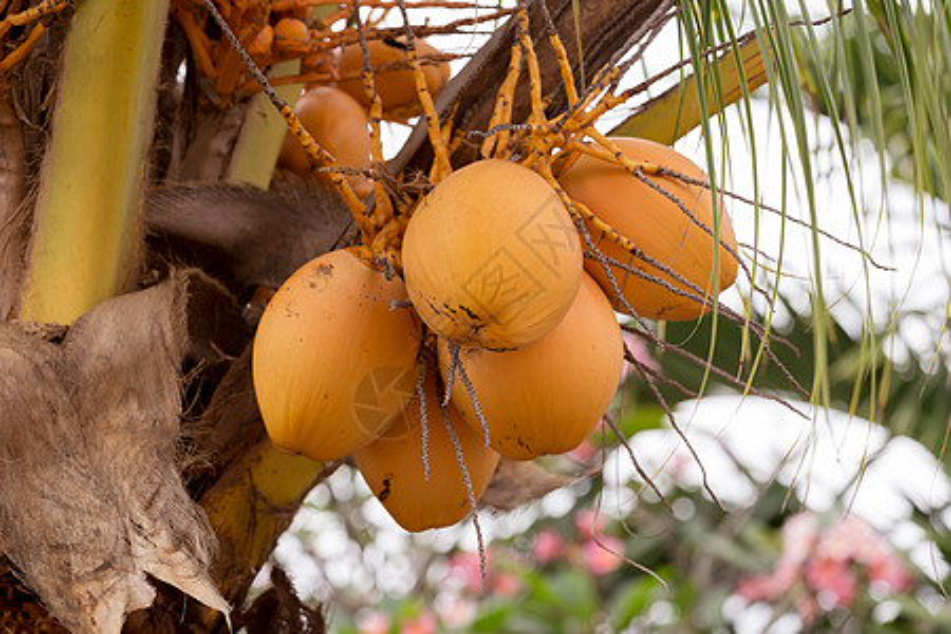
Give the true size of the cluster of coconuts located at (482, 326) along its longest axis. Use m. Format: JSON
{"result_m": 0.49}
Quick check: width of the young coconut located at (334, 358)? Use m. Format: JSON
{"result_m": 0.16}
